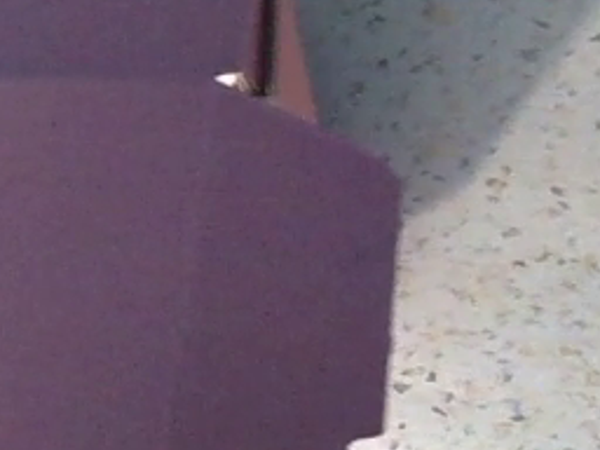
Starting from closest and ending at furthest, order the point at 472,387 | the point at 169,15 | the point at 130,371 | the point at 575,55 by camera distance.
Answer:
the point at 130,371 → the point at 169,15 → the point at 575,55 → the point at 472,387

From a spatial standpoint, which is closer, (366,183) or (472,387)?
(366,183)

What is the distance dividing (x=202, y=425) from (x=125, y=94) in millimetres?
46

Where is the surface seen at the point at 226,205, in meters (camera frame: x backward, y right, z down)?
(-0.118, -0.010, -0.002)

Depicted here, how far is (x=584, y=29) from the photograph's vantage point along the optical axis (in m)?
0.220

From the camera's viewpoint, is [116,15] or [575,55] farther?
[575,55]

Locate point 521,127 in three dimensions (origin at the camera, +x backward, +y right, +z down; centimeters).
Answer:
(-23.1, 5.2, -2.3)

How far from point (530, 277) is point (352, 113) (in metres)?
0.061

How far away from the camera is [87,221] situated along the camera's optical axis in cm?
11.9

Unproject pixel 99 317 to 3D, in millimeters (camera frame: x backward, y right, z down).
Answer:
(-114, -26, 12)

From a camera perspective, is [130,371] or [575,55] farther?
[575,55]

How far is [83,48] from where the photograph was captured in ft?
0.435

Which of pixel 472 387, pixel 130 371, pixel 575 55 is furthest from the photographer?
pixel 472 387

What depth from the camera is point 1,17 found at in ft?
0.461

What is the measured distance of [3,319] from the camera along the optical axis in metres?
0.116

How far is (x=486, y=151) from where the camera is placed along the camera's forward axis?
0.772 ft

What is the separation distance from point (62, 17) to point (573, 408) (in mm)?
168

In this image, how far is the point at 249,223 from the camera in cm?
11.8

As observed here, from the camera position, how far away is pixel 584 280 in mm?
234

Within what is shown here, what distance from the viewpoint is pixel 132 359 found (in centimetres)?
11.2

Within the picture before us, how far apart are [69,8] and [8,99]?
0.85 inches

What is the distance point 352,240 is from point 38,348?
0.043m
